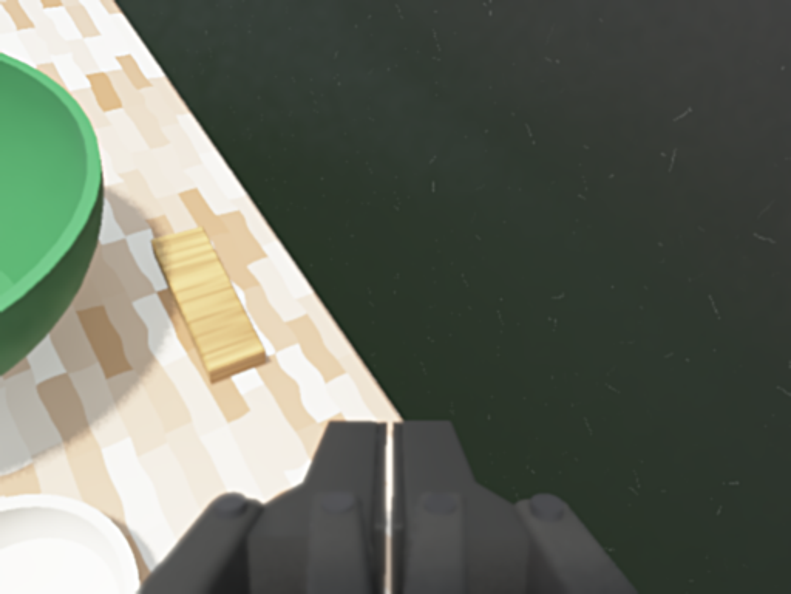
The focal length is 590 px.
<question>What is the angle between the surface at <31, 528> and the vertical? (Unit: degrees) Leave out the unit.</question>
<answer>20</answer>
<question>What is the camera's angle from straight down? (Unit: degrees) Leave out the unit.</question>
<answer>38</answer>
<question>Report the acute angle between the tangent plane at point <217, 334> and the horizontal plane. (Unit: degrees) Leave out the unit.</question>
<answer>0</answer>
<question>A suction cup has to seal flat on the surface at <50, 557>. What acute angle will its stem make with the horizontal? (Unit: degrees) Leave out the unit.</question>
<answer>90</answer>
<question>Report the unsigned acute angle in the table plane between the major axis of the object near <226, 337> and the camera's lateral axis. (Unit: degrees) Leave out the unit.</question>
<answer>60</answer>
